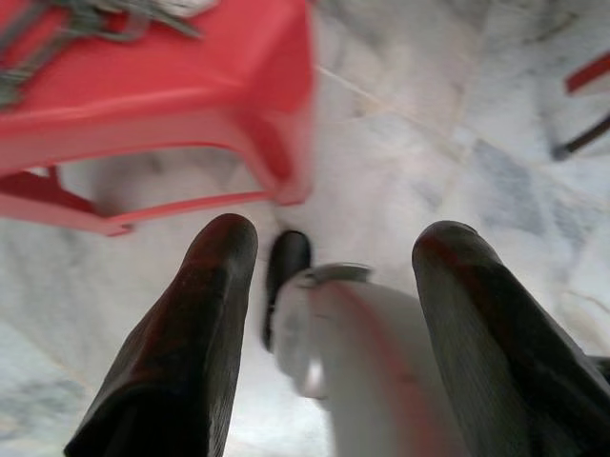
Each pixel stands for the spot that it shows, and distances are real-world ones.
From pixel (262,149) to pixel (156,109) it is 9.8 cm.
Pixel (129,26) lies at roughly 17.1 cm from the camera.
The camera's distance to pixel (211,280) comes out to 6.8 cm.
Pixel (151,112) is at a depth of 18.6 cm.
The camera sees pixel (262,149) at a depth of 27.5 cm.
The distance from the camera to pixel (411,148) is 64.1 cm.
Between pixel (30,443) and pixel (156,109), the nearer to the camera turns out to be pixel (156,109).
